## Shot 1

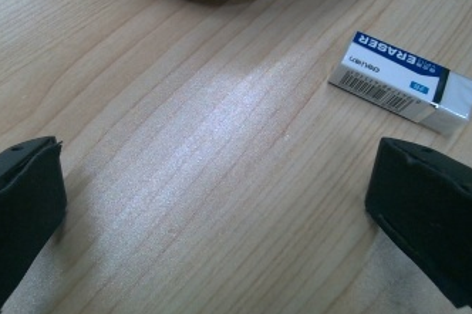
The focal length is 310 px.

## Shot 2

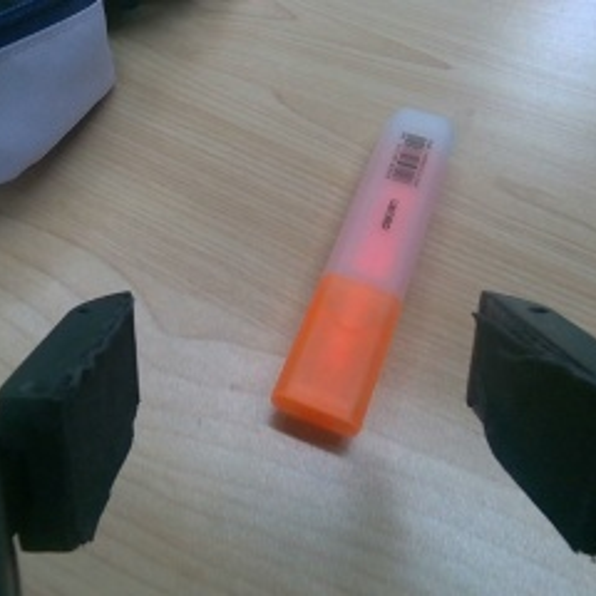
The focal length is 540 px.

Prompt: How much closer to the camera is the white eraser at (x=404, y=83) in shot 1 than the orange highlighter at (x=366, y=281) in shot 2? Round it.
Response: 5 cm

